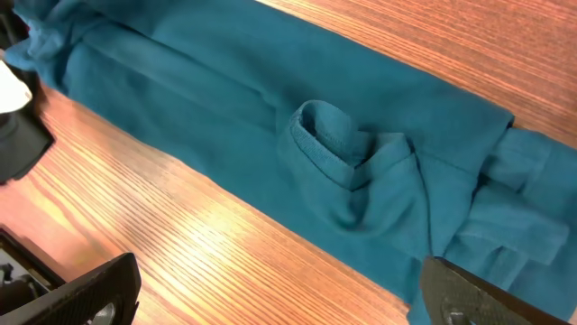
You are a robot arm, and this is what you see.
Q: For this image, is the camera closer to the spot at pixel (123, 118) or not, when compared with the spot at pixel (76, 171)? Answer yes or no.
A: yes
Q: I'd like the distance from the camera to the spot at pixel (204, 68).
A: ~32.2 centimetres
Q: From where this photo was taken, how far away is the spot at pixel (263, 106)?
A: ~30.3 centimetres
Q: For this photo, is the spot at pixel (23, 70) or the spot at pixel (227, 267) closer to the camera?
A: the spot at pixel (227, 267)
Q: How far does the spot at pixel (170, 254) lie from the point of view of this shot?
A: ~38.4 centimetres
